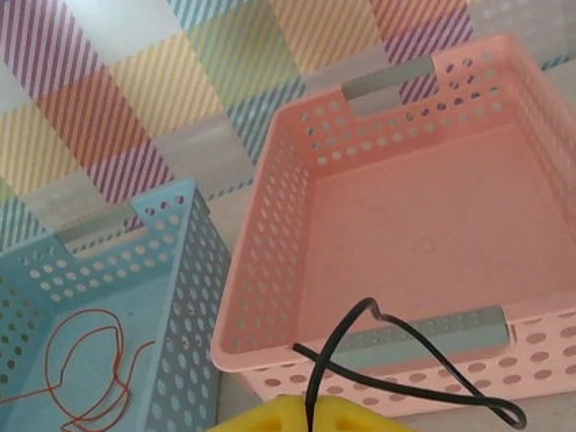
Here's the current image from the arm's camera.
Prompt: Can you tell how far the blue basket at (181, 291) is from the camera, in centimeters?
Response: 34.3cm

Prompt: Let me know the depth of pixel (375, 19). (in centimeters)
Response: 52.0cm

Prompt: Is the pink basket at (444, 211) or pixel (276, 304) the nearer one?
Response: pixel (276, 304)

Prompt: From the camera, how far is pixel (480, 226), in centimeters?
Response: 38.2cm

